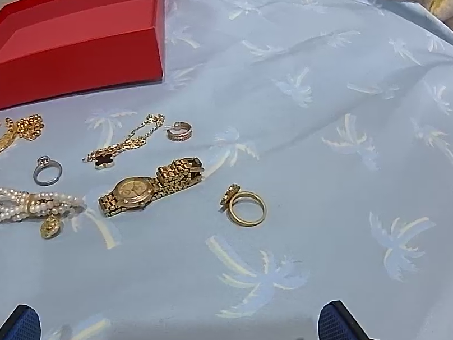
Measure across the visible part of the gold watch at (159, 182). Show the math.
Physical span ≈ 6.2 cm
Opposite edges: (100, 205), (202, 167)
Span in the image = √((202 - 100)² + (205 - 167)²) = 109 px
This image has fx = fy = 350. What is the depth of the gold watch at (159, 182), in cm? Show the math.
Depth = focal length × physical span / span in the image = 350 × 6.2 / 109 = 19.9 cm
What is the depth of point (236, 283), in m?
0.153
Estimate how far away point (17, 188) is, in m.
0.214
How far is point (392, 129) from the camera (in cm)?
22.0
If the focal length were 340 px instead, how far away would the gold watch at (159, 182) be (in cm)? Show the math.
Depth = focal length × physical span / span in the image = 340 × 6.2 / 109 = 19.3 cm
